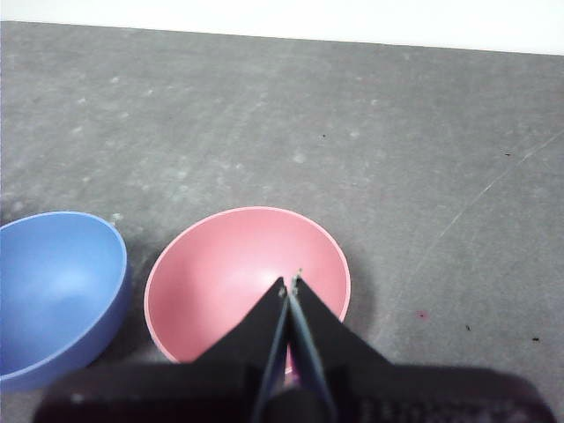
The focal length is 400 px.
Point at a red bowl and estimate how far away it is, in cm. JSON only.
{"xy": [212, 273], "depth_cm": 35.2}
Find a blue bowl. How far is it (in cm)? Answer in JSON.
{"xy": [65, 284], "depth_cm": 36.5}
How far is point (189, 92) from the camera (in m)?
0.623
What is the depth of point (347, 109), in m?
0.576
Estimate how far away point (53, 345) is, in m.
0.331
